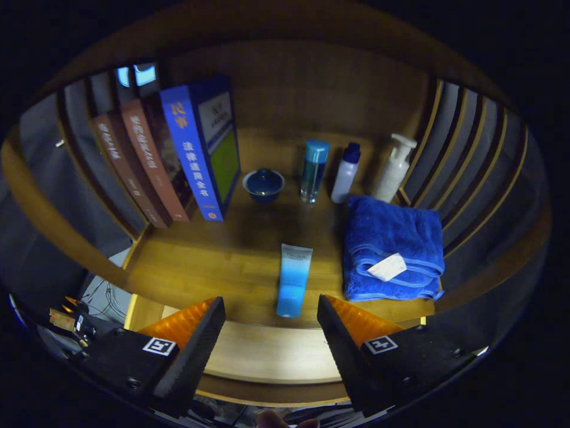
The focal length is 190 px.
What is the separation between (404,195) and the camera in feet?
1.30

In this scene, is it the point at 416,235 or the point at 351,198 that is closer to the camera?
the point at 416,235

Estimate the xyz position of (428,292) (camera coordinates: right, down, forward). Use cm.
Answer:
(22.7, 13.4, 21.6)

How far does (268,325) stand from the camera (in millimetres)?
214

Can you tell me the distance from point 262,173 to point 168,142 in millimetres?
172

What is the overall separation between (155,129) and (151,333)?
0.25 meters

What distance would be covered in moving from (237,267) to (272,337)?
178 mm

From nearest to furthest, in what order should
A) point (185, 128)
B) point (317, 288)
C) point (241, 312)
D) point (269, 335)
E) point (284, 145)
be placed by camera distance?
1. point (185, 128)
2. point (241, 312)
3. point (317, 288)
4. point (269, 335)
5. point (284, 145)

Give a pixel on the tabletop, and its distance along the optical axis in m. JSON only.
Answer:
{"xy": [221, 261], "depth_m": 0.276}

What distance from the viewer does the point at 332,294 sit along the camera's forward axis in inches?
9.73

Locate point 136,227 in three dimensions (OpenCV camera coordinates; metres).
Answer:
(-0.255, 0.024, 0.265)

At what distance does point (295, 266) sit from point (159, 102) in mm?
321

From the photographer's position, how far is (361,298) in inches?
8.76

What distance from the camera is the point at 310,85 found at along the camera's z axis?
0.26 metres

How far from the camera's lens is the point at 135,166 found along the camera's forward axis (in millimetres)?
201

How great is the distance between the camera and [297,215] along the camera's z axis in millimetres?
350

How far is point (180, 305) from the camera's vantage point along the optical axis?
21.8 centimetres

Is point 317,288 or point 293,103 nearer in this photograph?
point 317,288
